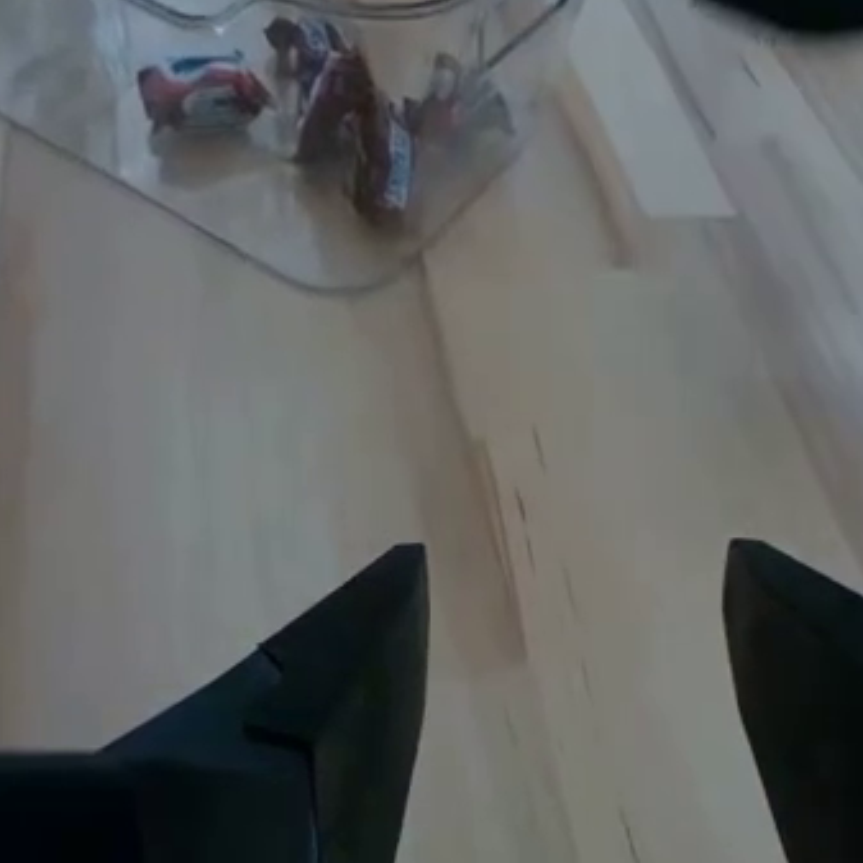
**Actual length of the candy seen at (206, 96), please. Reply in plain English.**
I'd guess 4.3cm.

